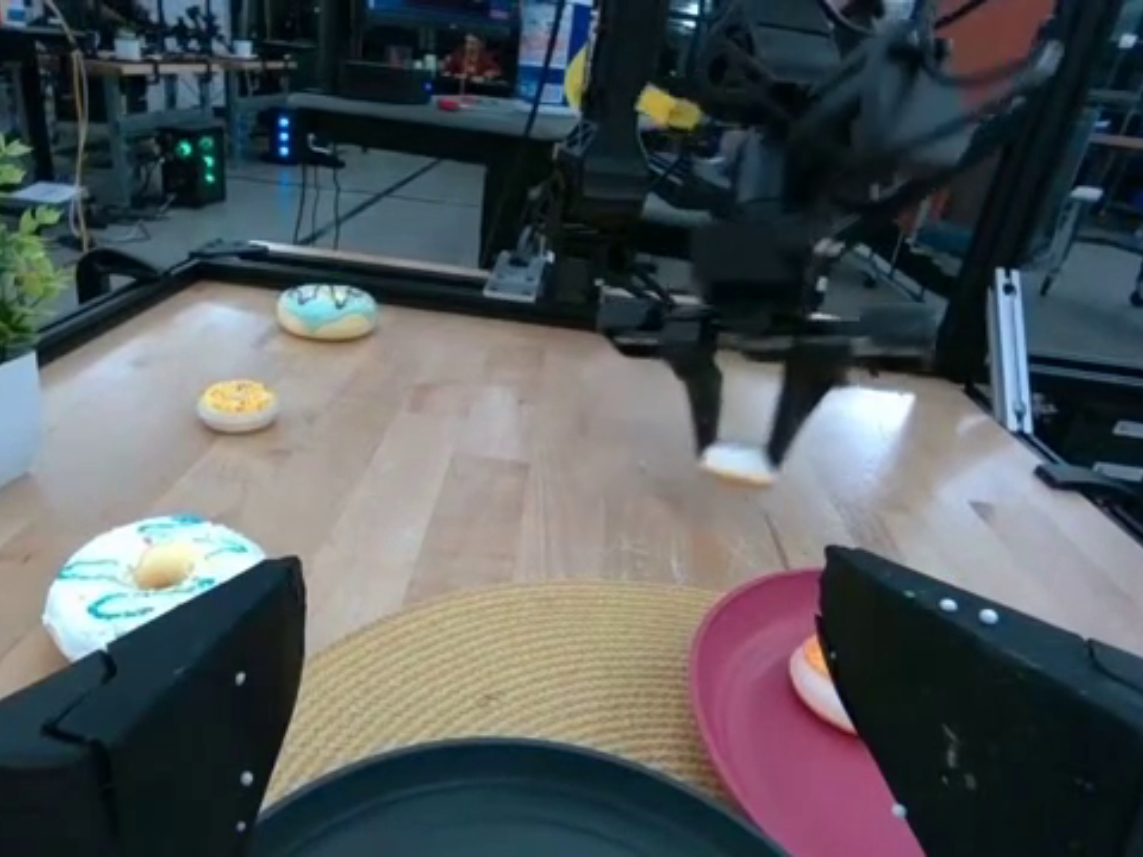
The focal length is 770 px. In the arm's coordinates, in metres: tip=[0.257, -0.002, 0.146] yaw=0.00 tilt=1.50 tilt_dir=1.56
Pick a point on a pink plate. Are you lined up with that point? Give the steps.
Pink plate: at (798, 772)
Where the gripper would land if lowered straight down: below the picture
Gap right in the picture ≈ 0.122 m
Gap up in the picture ≈ 0.112 m
Picture right, in the arm's axes = (cos(yaw), sin(yaw)) = (cos(0.00), sin(0.00)) = (1.000, 0.000)
Picture up, in the arm's axes = (-sin(yaw), cos(yaw)) = (0.000, 1.000)
Move = gap right × picture right + gap up × picture up = 0.122 × (1.000, 0.000) + 0.112 × (0.000, 1.000) = (0.122, 0.112) m
Goal = tip + move = (0.257, -0.002) + (0.122, 0.112) = (0.379, 0.110) m
Length of the move = √(0.122² + 0.112²) = 0.166 m
Lined up (within 0.02 m)? 0.166 ≥ 0.02, so no
